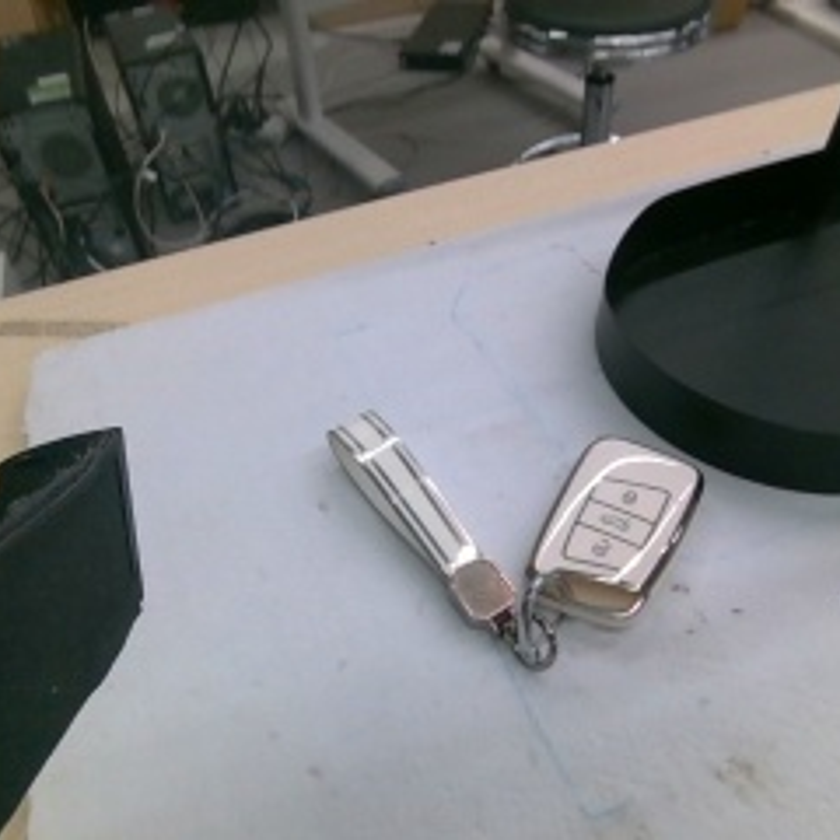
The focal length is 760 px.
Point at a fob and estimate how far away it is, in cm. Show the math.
Position in the image: (624, 505)
Edge pixels: (554, 505), (667, 562)
Size in the image = √((667 − 554)² + (562 − 505)²) = 127 px
Real size ≈ 3.8 cm
Distance from the camera = focal length × real size ÷ size in the image = 760 × 3.8 ÷ 127 = 22.7 cm
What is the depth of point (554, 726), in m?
0.210
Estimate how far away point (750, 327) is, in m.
0.317
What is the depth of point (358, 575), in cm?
24.7
